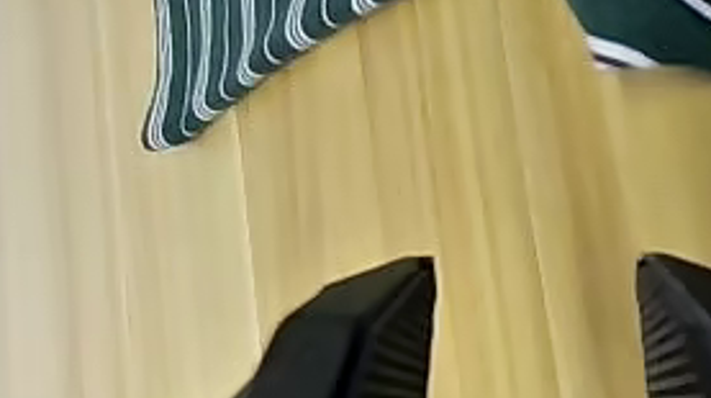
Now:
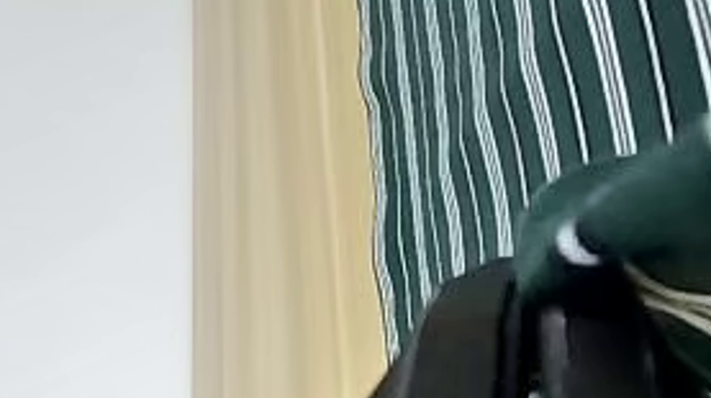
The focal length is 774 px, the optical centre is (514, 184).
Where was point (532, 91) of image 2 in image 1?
out of view
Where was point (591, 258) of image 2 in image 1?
moved
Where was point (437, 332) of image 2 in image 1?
on the gripper
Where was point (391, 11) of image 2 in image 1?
out of view
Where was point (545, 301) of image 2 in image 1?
on the gripper
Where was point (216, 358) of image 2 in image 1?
out of view
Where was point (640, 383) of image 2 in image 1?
on the gripper
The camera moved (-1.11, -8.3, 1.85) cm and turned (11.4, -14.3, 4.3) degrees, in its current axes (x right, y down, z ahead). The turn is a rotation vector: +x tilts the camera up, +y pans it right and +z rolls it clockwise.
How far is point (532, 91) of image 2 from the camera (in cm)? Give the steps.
Match in image 1: out of view, so can't triangulate
Depth ≈ 23.4 cm
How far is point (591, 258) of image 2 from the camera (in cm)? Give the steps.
Match in image 1: it moved, so can't triangulate
Depth ≈ 7.8 cm
